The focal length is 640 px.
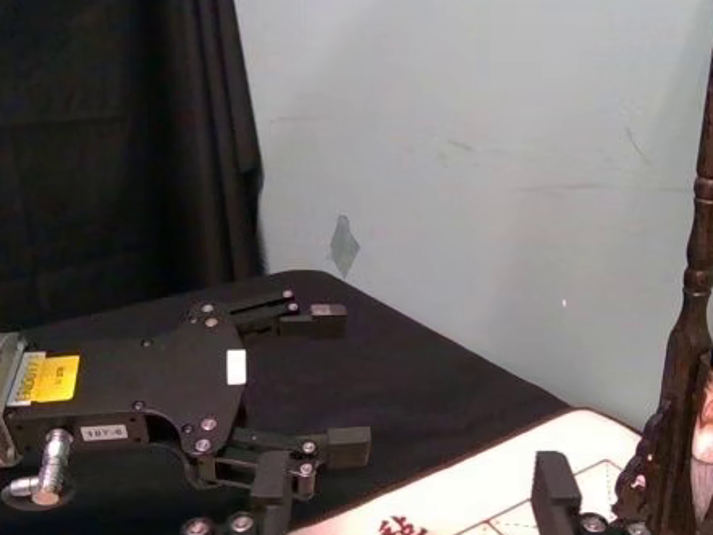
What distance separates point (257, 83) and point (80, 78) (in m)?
0.210

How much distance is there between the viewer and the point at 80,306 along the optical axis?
0.826 m

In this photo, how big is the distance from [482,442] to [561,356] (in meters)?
0.112

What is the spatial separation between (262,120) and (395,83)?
299 mm

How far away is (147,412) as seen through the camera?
0.870 feet

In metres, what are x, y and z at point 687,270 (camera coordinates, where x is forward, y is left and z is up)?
(0.279, -0.150, -0.001)

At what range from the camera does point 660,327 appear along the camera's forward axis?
0.417 m

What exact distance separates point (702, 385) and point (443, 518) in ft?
0.548

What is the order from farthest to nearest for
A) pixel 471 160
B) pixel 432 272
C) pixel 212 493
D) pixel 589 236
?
pixel 432 272, pixel 471 160, pixel 589 236, pixel 212 493

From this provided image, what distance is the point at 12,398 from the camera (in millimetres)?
264

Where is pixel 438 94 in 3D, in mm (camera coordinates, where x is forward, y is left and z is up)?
(550, -72, 150)

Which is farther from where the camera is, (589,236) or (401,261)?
(401,261)

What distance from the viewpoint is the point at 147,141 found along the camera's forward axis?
833 mm

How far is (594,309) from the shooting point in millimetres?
460

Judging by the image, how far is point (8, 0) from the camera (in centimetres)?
70.2

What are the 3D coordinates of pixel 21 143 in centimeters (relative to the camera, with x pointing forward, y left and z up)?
(74.1, 38.1, 14.2)

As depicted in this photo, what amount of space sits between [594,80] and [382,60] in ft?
0.786

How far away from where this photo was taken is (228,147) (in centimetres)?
85.0

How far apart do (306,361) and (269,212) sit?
1.300ft

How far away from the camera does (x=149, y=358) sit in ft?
0.935

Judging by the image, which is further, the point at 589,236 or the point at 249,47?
the point at 249,47

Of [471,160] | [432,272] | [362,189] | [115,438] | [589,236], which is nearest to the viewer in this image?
[115,438]

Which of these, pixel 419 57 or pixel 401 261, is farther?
pixel 401 261
